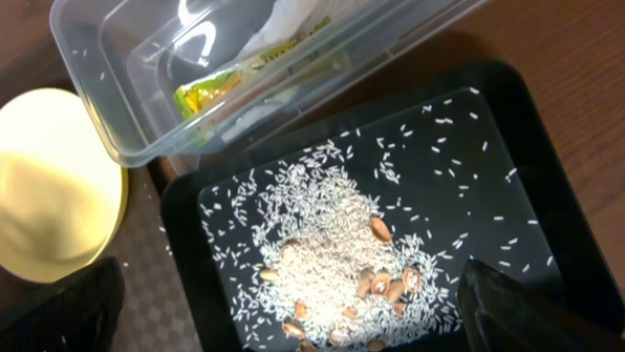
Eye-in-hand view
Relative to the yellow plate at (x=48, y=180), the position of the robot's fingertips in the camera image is lower.
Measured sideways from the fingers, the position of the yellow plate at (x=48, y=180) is 0.244 metres to the left.
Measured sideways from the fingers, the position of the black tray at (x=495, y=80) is 0.138 metres to the right.
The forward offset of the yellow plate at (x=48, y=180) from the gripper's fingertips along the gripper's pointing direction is 0.233 metres.
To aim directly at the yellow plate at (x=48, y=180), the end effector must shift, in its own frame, down.
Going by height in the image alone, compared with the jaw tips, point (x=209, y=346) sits lower.
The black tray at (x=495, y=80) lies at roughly 0.225 metres from the camera.
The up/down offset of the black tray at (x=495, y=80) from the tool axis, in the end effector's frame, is 0.028 metres up.
